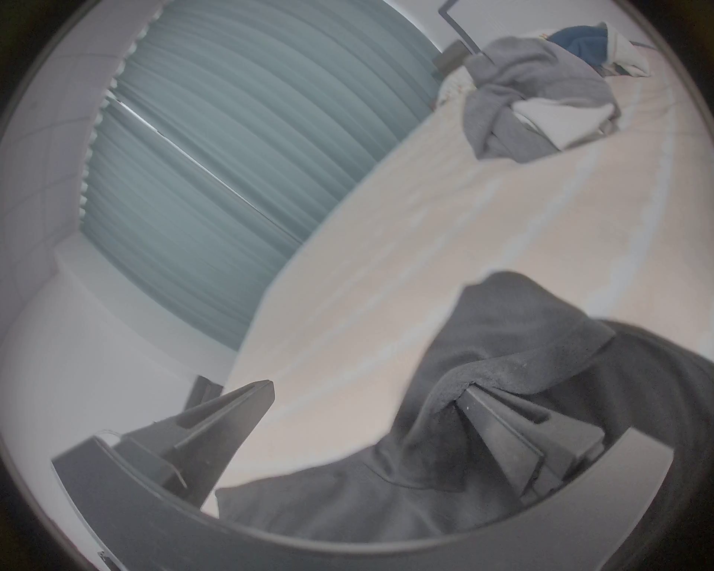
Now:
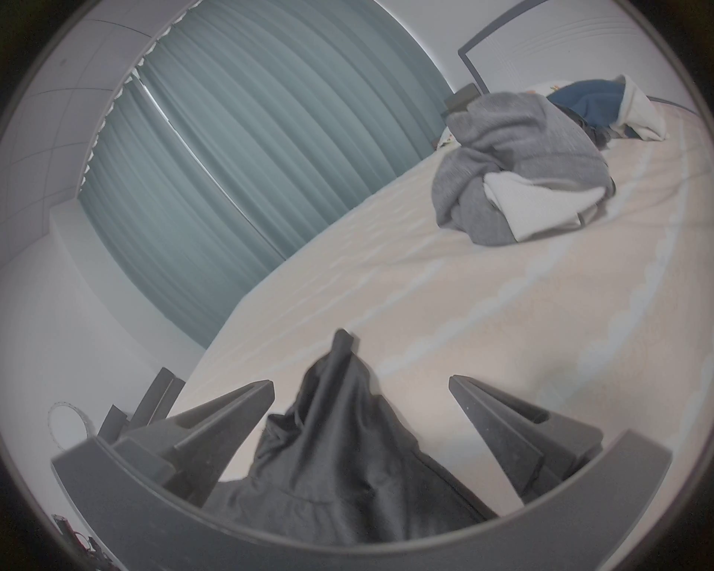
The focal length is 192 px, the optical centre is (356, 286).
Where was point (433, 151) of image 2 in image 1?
[431, 111]
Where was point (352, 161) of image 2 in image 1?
[353, 135]
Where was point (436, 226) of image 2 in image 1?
[474, 159]
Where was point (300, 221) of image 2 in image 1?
[311, 204]
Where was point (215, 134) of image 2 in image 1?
[209, 135]
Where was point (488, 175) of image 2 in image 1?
[515, 104]
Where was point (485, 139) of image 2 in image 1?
[506, 74]
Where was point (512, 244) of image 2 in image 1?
[555, 153]
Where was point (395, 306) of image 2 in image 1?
[467, 223]
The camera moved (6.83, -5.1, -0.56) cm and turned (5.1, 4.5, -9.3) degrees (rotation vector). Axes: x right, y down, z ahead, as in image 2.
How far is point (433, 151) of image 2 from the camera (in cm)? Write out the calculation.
Same point in image 1: (431, 111)
Lens distortion: too large to triangulate
Estimated depth ≈ 113.3 cm
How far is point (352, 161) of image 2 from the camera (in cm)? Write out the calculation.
Same point in image 1: (353, 135)
Lens distortion: too large to triangulate
Estimated depth ≈ 111.5 cm
